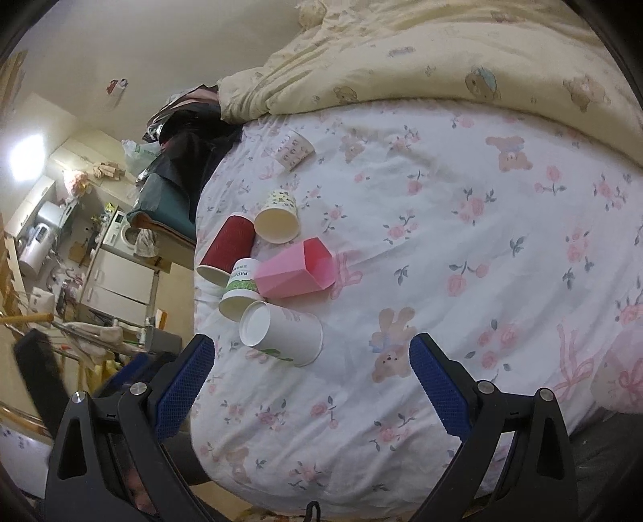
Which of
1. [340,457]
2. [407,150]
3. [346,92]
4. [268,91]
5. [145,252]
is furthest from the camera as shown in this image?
[145,252]

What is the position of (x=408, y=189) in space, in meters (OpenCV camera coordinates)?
(0.126, -0.101, 0.294)

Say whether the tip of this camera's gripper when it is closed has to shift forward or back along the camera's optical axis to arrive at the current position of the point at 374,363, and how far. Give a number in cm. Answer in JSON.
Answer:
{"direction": "forward", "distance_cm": 10.6}

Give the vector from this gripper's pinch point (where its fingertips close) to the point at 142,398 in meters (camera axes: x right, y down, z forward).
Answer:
(-0.058, 0.008, -0.069)

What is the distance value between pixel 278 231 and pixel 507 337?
0.340m

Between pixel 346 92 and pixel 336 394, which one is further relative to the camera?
pixel 346 92

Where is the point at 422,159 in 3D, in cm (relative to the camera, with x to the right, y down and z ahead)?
(15.1, -14.6, 28.7)

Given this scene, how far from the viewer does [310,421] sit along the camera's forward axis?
24.6cm

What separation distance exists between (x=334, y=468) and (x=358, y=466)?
2.9 cm

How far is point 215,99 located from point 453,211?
1291 millimetres

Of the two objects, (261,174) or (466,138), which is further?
(261,174)

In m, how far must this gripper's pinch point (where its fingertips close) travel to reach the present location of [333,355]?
0.160

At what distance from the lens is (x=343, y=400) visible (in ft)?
0.781

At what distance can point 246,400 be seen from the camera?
1.020ft

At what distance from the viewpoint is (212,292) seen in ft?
1.570

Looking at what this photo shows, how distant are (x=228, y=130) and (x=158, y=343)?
1.377 metres

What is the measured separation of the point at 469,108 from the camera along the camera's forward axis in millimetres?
247

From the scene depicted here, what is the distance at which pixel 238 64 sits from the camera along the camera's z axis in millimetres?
1099

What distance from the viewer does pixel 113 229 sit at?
87.23 inches

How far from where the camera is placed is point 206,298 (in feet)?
1.566

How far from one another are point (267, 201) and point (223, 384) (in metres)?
0.305

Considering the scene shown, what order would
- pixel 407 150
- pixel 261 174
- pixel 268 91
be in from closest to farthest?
pixel 407 150
pixel 261 174
pixel 268 91

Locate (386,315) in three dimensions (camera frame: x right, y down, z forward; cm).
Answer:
(8.0, 5.1, 25.2)

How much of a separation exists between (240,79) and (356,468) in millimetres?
1392

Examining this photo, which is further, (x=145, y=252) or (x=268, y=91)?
(x=145, y=252)

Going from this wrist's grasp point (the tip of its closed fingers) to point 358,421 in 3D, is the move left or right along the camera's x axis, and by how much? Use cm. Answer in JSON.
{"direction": "right", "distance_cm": 4.7}

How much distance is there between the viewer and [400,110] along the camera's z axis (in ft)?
1.115
